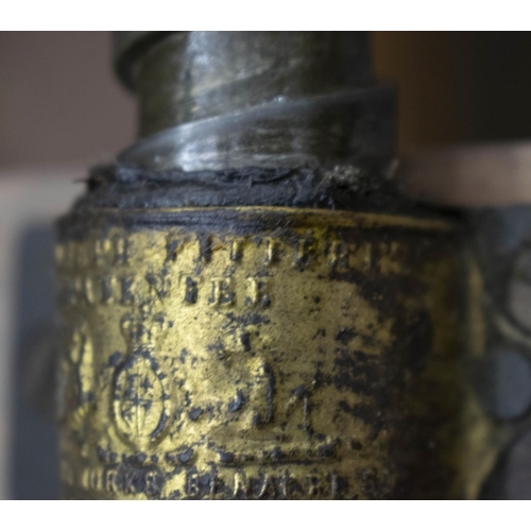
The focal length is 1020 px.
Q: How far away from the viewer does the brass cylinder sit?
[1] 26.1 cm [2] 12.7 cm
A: [2]
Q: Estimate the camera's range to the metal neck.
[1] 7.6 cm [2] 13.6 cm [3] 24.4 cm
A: [2]
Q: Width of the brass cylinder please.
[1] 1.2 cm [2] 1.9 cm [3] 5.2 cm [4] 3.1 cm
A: [3]
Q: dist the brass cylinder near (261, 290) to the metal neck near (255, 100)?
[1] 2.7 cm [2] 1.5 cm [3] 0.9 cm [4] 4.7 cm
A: [1]
